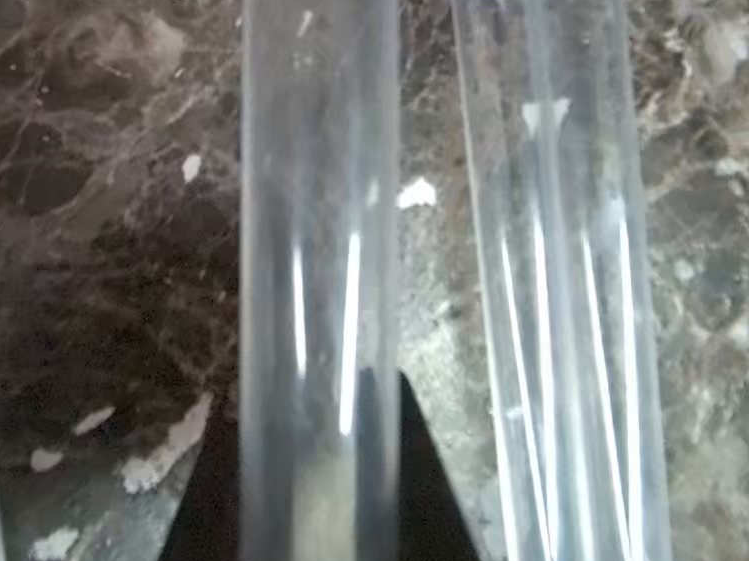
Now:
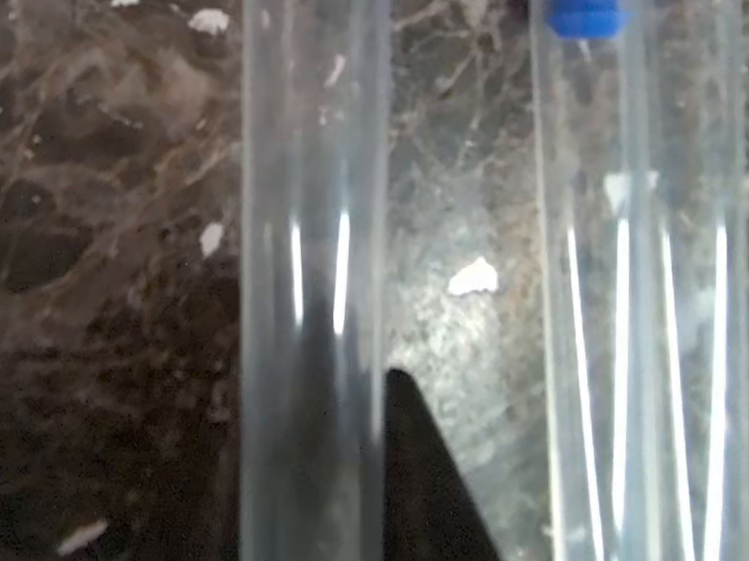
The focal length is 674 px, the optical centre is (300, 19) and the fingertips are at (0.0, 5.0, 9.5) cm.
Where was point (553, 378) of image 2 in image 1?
[485, 279]
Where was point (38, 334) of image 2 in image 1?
[51, 250]
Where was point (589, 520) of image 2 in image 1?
[523, 400]
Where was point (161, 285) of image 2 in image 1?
[151, 207]
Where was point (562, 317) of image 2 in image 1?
[490, 227]
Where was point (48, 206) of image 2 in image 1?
[56, 144]
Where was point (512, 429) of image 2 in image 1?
[455, 323]
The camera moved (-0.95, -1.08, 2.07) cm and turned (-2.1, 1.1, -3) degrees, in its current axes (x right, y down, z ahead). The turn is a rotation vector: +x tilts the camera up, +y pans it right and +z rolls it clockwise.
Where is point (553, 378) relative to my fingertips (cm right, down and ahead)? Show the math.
Match in image 1: (485, 279)
Lens distortion: small
Without the rotation = (485, 279) rotated by (2.1, -1.1, 3) degrees = (456, 259)
Disparity in y = 259 - 378 = -119 px
Pixels from centre = 259 - 19 = 240 px
Depth = (focal length * move down - pixels from centre * move ahead) / disparity = (674 * (-1.08) - 240 * 2.07) / (-119) = (-727.92 - 496.8) / (-119) = -1224.72 / (-119) = 10.3 cm
Right of the camera ~ 3.9 cm
Down from the camera ~ 5.2 cm
From the fingertips = (right, down, depth) - fingertips = (3.9, 5.2, 10.3) - (0.0, 5.0, 9.5) = (3.9, 0.2, 0.8) cm
Between the fingers? maybe
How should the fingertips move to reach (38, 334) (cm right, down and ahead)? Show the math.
Match in image 1: (51, 250)
Lens distortion: small
Without the rotation = (51, 250) rotated by (2.1, -1.1, 3) degrees = (28, 211)
Disparity in y = 211 - 334 = -123 px
Pixels from centre = 211 - 19 = 192 px
Depth = (focal length * move down - pixels from centre * move ahead) / disparity = (674 * (-1.08) - 192 * 2.07) / (-123) = (-727.92 - 397.44) / (-123) = -1125.36 / (-123) = 9.1 cm
Right of the camera ~ -3.5 cm
Down from the camera ~ 4.0 cm
From the fingertips = (right, down, depth) - fingertips = (-3.5, 4.0, 9.1) - (0.0, 5.0, 9.5) = (-3.5, -1.0, -0.4) cm
Between the fingers? maybe
